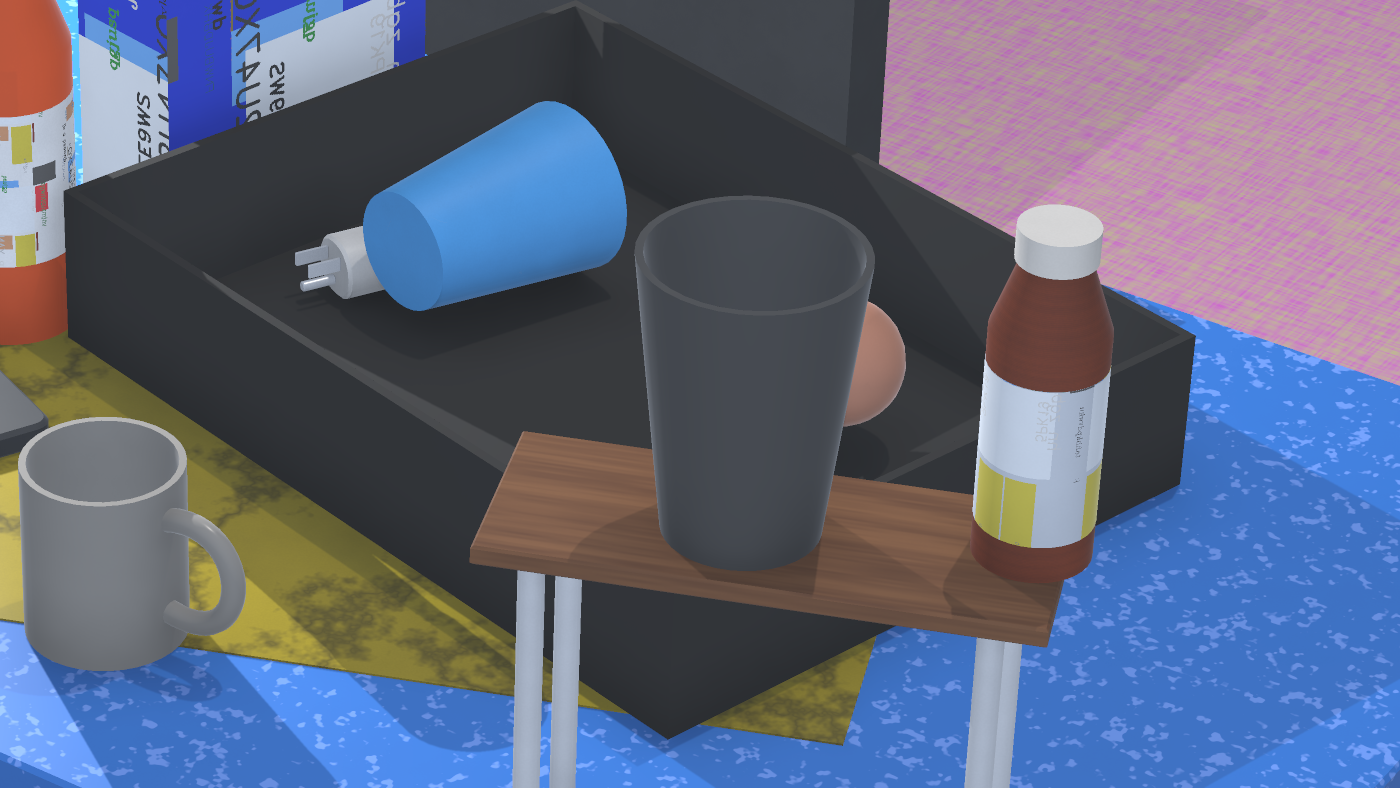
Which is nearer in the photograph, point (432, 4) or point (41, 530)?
point (41, 530)

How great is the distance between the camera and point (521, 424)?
2.129 m

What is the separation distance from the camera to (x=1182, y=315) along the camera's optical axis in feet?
7.351

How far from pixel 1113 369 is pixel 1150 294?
5.948 ft

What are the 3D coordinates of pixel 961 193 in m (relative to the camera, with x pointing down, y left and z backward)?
(-0.164, -0.213, -3.980)

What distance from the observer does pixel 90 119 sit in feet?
7.337

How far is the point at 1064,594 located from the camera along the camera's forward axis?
2039mm

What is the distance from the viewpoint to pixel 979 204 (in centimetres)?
396.5

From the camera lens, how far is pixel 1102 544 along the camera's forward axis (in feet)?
6.801

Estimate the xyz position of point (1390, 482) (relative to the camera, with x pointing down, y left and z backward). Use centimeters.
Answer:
(3.9, -30.1, -212.4)

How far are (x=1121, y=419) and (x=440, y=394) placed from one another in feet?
1.001

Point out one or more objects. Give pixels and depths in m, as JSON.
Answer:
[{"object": "mug", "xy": [114, 546], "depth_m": 1.932}]

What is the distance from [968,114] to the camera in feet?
13.442

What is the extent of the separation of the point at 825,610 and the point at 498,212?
0.485m

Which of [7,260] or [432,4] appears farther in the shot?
[432,4]

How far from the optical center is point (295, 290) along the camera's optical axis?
7.285 ft

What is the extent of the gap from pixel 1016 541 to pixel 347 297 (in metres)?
0.559

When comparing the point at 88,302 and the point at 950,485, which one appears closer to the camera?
the point at 950,485
